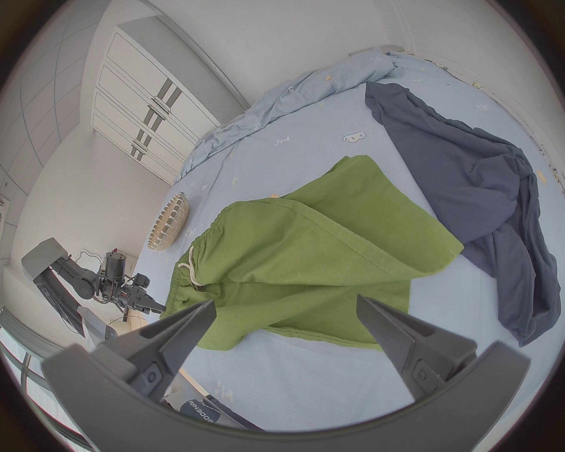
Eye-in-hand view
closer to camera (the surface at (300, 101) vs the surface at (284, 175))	The surface at (284, 175)
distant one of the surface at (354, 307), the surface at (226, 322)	The surface at (226, 322)
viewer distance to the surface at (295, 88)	0.533 meters
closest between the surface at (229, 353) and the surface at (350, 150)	The surface at (229, 353)
